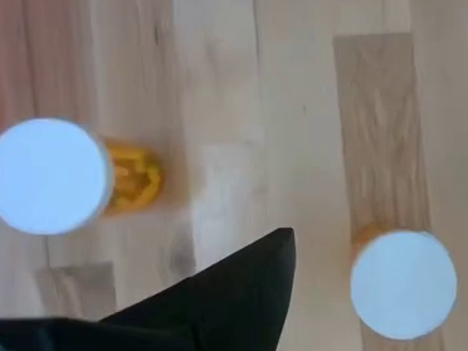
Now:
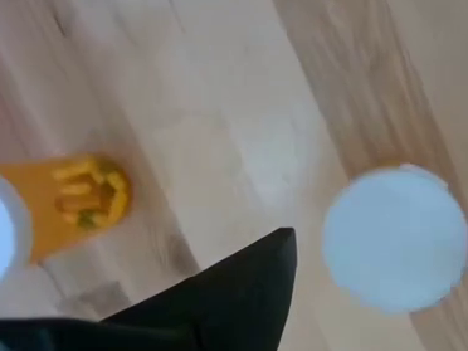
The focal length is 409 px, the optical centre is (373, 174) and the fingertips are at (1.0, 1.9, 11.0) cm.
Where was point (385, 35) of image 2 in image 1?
[411, 134]
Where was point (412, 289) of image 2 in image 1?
[409, 323]
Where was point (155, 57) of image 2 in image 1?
[228, 88]
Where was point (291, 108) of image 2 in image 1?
[323, 163]
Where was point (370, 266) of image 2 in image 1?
[382, 297]
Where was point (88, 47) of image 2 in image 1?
[174, 62]
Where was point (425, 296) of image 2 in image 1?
[416, 330]
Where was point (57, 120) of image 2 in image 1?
[120, 108]
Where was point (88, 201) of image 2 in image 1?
[124, 184]
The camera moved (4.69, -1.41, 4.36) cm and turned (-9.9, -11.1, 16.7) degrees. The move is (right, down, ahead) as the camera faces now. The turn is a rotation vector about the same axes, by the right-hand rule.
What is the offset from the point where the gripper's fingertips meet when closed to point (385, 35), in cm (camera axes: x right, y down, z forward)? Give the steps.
Same point in image 1: (411, 134)
Lens distortion: small
With the camera's turn undone = (411, 134) rotated by (9.9, 11.1, -16.7) degrees = (470, 37)
Disparity in x = 470 - 385 = 85 px
Pixels from centre = 470 - 373 = 97 px
Depth = (focal length * move right - pixels from centre * move ahead) / disparity = (409 * 4.69 - 97 * 4.36) / 85 = (1918.21 - 422.92) / 85 = 1495.29 / 85 = 17.6 cm
Right of the camera = (x - centre x) * depth / focal length = (385 - 373) * 17.6 / 409 = 0.5 cm
Down from the camera = (y - centre y) * depth / focal length = (35 - 174) * 17.6 / 409 = -6.0 cm
Offset = (right, down, depth) - fingertips = (0.5, -6.0, 17.6) - (1.0, 1.9, 11.0) = (-0.5, -7.9, 6.6) cm
Between the fingers? no
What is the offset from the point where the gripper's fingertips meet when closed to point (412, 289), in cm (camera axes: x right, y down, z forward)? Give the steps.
Same point in image 1: (409, 323)
Lens distortion: small
With the camera's turn undone = (409, 323) rotated by (9.9, 11.1, -16.7) degrees = (519, 225)
Disparity in x = 519 - 412 = 107 px
Pixels from centre = 519 - 373 = 146 px
Depth = (focal length * move right - pixels from centre * move ahead) / disparity = (409 * 4.69 - 146 * 4.36) / 107 = (1918.21 - 636.56) / 107 = 1281.65 / 107 = 12.0 cm
Right of the camera = (x - centre x) * depth / focal length = (412 - 373) * 12.0 / 409 = 1.1 cm
Down from the camera = (y - centre y) * depth / focal length = (289 - 174) * 12.0 / 409 = 3.4 cm
Offset = (right, down, depth) - fingertips = (1.1, 3.4, 12.0) - (1.0, 1.9, 11.0) = (0.1, 1.5, 1.0) cm
Between the fingers? maybe
